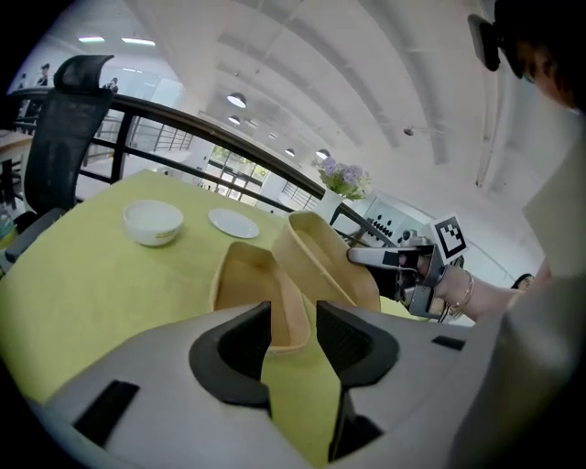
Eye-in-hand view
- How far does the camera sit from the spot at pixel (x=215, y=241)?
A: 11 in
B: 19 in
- A: 11 in
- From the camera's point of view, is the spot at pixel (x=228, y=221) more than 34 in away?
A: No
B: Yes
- A: No
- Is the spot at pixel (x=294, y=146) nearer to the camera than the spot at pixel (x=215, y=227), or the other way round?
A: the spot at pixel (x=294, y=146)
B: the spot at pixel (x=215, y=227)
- B: the spot at pixel (x=215, y=227)
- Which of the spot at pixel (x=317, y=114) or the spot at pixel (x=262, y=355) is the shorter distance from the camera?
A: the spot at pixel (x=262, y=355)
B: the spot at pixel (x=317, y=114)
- A: the spot at pixel (x=262, y=355)
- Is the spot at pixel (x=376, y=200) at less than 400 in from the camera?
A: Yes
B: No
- A: Yes
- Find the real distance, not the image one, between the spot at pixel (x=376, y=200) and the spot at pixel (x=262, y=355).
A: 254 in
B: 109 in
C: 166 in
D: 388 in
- A: 254 in
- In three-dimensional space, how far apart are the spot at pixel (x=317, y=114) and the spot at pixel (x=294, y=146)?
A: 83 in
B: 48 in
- A: 83 in
